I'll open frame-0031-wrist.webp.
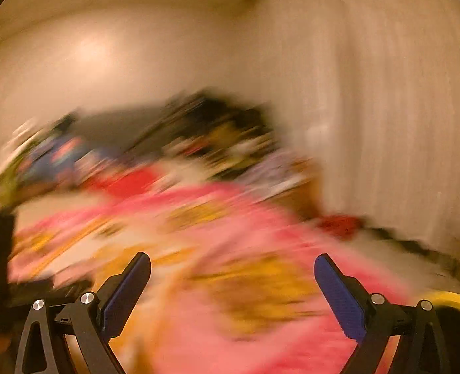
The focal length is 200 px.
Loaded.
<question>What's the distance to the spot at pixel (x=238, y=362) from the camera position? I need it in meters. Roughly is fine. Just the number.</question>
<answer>0.2</answer>
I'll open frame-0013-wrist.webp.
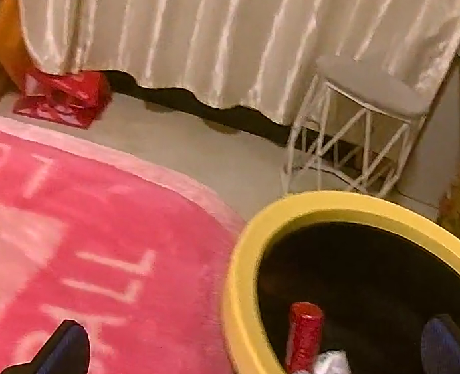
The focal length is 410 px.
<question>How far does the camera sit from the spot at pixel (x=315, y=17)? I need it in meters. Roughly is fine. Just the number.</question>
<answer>1.2</answer>
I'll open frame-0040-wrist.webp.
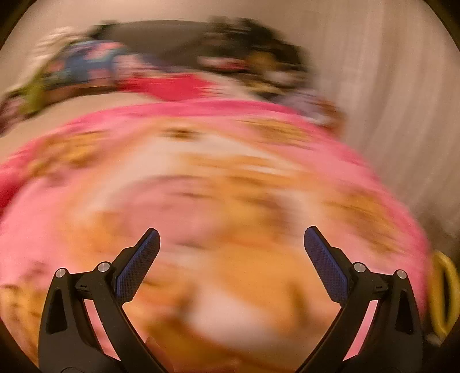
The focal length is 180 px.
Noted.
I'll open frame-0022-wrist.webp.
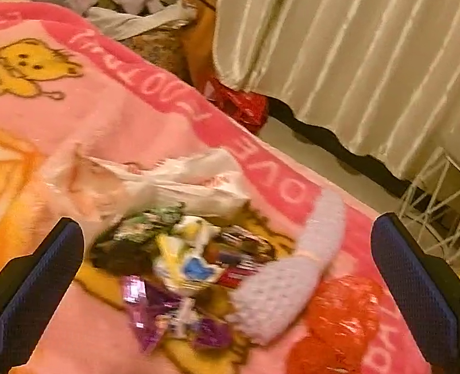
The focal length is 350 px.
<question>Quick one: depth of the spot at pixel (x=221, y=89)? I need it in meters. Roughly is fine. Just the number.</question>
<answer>1.5</answer>
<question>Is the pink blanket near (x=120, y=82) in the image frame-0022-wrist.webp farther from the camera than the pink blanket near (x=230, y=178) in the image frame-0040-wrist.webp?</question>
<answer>yes</answer>
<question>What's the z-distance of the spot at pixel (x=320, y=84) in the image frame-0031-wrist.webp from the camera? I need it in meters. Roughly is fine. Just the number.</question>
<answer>1.3</answer>
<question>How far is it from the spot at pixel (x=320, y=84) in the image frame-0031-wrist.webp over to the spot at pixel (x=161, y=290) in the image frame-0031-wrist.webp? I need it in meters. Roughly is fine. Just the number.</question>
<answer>1.6</answer>
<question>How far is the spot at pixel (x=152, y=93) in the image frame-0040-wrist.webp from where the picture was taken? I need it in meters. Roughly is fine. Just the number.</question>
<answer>0.7</answer>
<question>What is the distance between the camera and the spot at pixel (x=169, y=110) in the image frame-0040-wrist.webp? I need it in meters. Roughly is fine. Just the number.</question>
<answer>0.5</answer>
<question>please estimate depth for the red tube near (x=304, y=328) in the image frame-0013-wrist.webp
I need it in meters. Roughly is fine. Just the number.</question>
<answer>0.4</answer>
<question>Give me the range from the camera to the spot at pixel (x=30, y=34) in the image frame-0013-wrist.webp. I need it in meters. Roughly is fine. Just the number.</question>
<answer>1.2</answer>
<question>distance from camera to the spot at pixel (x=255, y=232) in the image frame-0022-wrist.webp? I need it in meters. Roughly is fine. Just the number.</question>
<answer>0.4</answer>
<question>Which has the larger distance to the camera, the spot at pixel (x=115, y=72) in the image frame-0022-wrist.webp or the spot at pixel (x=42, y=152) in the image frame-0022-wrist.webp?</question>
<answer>spot at pixel (x=115, y=72) in the image frame-0022-wrist.webp</answer>
